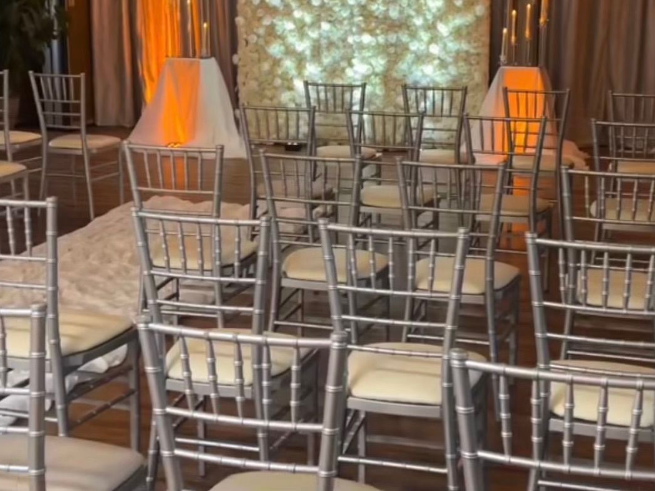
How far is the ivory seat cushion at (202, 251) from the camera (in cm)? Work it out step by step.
Opposite edges: (149, 246), (255, 252)
Physical size ≈ 39.1 cm
Apparent size = sqrt((255 - 149)^2 + (252 - 246)^2) = 106 px
Focal length ≈ 960 px
Depth = focal length * physical size / apparent size = 960 * 39.1 / 106 = 354.1 cm
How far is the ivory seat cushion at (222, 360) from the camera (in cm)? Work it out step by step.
Opposite edges: (166, 357), (294, 357)
Physical size ≈ 31.9 cm
Apparent size = 294 - 166 = 128 px
Depth = focal length * physical size / apparent size = 960 * 31.9 / 128 = 239.2 cm
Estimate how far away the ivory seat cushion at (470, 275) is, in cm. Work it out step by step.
Opposite edges: (416, 271), (518, 274)
Physical size ≈ 34.1 cm
Apparent size = sqrt((518 - 416)^2 + (274 - 271)^2) = 102 px
Depth = focal length * physical size / apparent size = 960 * 34.1 / 102 = 320.9 cm
